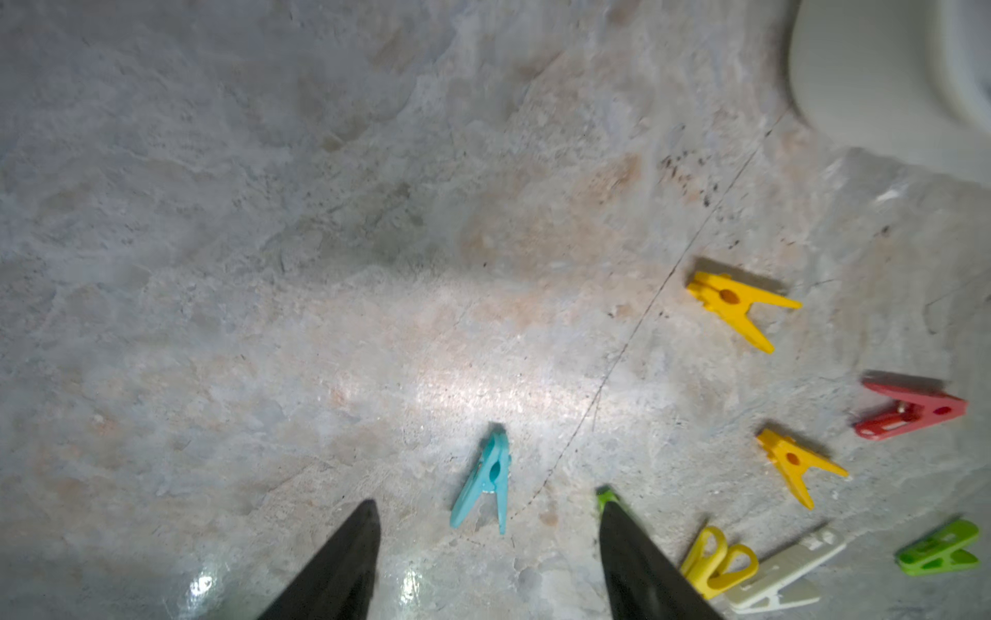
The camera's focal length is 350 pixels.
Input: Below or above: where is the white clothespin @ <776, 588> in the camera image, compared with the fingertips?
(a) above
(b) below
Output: (b)
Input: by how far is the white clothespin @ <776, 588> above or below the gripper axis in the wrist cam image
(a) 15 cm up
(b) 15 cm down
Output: (b)
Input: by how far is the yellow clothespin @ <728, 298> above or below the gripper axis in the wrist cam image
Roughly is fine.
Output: 2 cm up
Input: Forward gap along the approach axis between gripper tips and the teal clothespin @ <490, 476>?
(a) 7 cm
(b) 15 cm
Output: (a)
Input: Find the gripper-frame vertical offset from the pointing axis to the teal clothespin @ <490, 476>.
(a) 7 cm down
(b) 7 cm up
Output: (a)
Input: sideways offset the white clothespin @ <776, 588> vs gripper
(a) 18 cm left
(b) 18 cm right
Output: (b)
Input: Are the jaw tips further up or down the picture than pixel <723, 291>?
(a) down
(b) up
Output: (a)
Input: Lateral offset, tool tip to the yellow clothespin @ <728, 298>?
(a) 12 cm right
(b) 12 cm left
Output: (a)
